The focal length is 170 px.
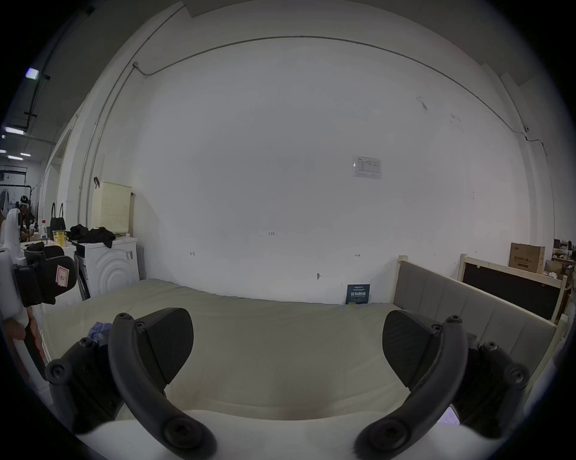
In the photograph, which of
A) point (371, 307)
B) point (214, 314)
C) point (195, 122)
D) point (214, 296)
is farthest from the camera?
point (195, 122)

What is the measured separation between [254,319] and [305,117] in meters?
1.40

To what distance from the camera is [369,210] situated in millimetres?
1108

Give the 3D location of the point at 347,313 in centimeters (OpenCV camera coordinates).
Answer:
(35.7, 50.7, 91.3)

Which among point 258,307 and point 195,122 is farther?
point 195,122

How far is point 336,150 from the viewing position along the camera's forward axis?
110.7 cm

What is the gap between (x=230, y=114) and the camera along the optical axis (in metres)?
1.15

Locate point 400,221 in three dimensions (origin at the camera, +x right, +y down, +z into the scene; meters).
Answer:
(0.837, -0.065, 1.091)

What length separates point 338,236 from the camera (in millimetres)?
1130

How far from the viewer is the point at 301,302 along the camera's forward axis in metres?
1.10

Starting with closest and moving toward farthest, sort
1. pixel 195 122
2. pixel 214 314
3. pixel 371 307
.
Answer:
1. pixel 214 314
2. pixel 371 307
3. pixel 195 122

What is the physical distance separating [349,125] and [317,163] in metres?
0.42

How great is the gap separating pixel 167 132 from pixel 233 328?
175.0 centimetres

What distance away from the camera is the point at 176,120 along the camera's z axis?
1182mm

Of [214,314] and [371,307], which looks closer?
[214,314]

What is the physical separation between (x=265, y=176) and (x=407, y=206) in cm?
108.2

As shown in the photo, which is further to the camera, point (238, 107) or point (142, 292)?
point (238, 107)

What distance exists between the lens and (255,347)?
603mm

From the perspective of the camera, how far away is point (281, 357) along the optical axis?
55.5 centimetres

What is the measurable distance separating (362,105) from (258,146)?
0.93 meters

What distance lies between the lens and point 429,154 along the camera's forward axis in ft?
3.43

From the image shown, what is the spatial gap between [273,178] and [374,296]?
3.733 ft

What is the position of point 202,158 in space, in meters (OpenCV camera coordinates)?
(-0.682, -0.571, 1.176)
